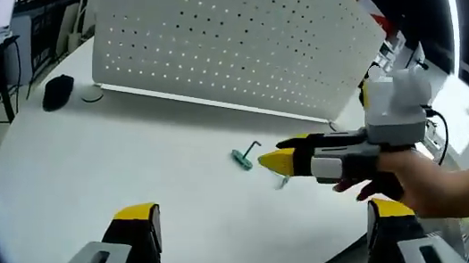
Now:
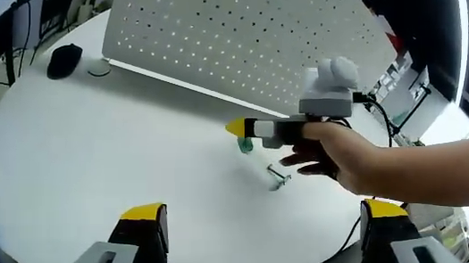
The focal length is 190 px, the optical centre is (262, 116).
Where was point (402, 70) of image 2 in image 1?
[397, 50]
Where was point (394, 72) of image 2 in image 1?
[389, 53]
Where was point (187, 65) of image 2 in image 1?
[176, 78]
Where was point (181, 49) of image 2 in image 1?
[168, 63]
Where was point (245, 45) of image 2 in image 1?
[229, 49]
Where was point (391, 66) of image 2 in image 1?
[384, 46]
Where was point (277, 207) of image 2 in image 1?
[283, 206]
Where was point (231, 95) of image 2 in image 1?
[225, 101]
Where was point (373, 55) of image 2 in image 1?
[362, 39]
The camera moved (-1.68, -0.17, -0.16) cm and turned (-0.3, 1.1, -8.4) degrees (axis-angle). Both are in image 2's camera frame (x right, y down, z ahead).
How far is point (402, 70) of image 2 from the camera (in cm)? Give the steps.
Same point in image 1: (397, 50)
Lens distortion: too large to triangulate
Estimated depth: about 381.5 cm
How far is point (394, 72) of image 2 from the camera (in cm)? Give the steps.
Same point in image 1: (389, 53)
Lens distortion: too large to triangulate
Estimated depth: about 367.1 cm
